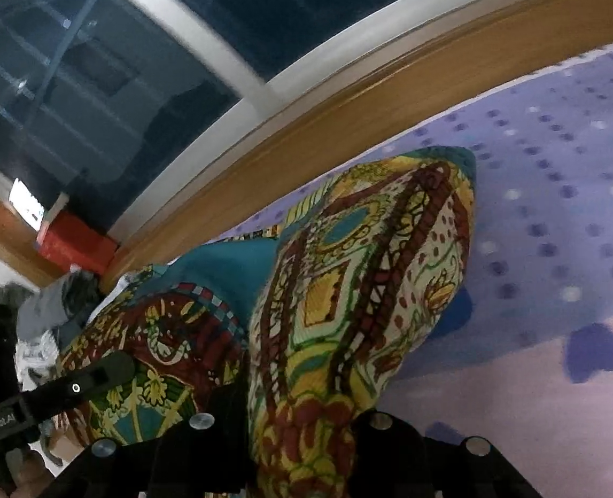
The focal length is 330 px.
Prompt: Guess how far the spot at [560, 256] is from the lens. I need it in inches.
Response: Roughly 7.2 in from the viewpoint.

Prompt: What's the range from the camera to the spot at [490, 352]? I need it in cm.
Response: The depth is 18.7 cm.

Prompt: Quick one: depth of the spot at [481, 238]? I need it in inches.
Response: That's 9.4 in.

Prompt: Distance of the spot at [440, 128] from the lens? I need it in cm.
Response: Estimated at 34.1 cm.

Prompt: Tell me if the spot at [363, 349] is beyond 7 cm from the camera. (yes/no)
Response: Yes

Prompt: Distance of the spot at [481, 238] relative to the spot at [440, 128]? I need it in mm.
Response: Roughly 167 mm.

